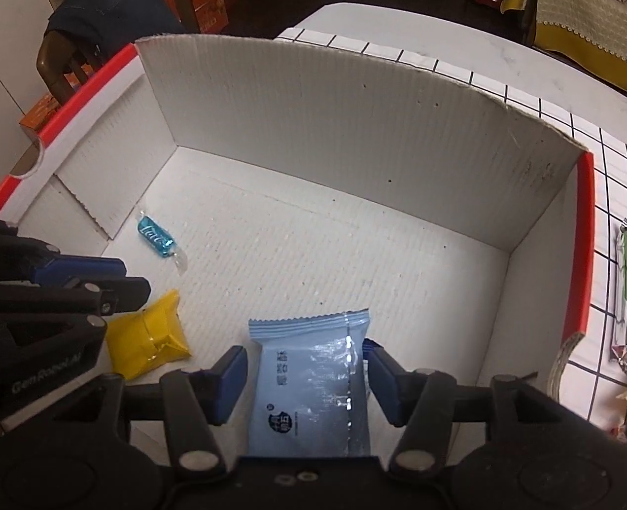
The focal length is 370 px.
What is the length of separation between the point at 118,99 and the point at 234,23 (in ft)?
6.504

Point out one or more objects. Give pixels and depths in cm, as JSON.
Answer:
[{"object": "pale blue snack packet", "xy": [309, 388], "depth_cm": 16.2}, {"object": "blue wrapped candy", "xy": [155, 236], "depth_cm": 23.5}, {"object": "yellow snack packet", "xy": [147, 334], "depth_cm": 19.2}]

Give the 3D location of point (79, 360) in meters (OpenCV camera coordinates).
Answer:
(-0.077, 0.034, 0.099)

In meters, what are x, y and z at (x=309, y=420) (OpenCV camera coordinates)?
(-0.002, 0.076, 0.157)

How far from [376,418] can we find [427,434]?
13.2 centimetres

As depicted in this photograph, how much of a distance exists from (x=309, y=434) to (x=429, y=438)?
0.106m

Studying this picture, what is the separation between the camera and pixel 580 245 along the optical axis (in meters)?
0.115

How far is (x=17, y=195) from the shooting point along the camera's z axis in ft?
0.512

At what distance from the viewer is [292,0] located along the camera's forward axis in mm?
1843

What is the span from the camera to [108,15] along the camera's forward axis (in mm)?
501

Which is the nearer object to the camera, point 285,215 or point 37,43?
point 285,215

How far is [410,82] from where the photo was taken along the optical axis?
0.160 meters

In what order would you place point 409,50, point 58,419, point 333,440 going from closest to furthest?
point 58,419 → point 333,440 → point 409,50

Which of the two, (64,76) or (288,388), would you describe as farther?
(64,76)

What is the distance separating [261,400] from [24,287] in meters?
0.115

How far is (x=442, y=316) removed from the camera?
21.1cm

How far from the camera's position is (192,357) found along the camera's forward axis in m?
0.209

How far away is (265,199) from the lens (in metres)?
0.257
